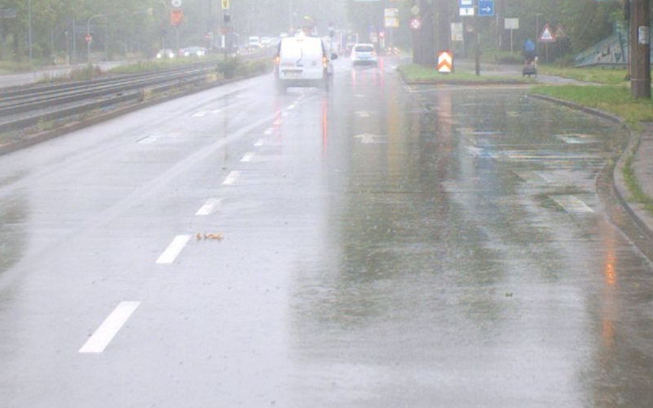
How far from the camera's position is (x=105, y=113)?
54.4 m

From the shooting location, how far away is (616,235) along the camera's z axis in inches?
2731

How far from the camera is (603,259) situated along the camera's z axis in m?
69.5

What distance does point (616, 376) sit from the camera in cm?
6919

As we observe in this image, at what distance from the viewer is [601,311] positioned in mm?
69514

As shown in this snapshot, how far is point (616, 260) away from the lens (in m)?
69.4

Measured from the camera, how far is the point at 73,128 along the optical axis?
4683 centimetres

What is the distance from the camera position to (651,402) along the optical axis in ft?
227

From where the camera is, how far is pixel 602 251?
2731 inches
